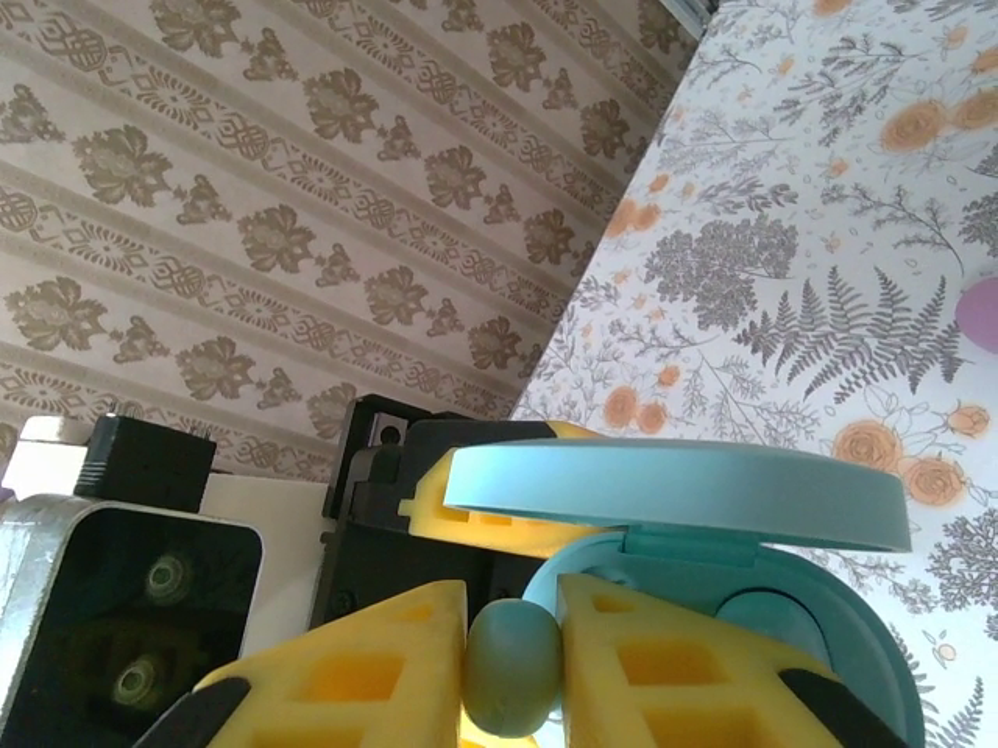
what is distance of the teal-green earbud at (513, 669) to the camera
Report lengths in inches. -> 3.1 in
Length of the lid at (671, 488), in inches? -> 2.1 in
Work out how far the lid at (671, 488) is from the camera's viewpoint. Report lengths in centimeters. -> 6.1 cm
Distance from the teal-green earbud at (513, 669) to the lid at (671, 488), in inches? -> 1.4 in
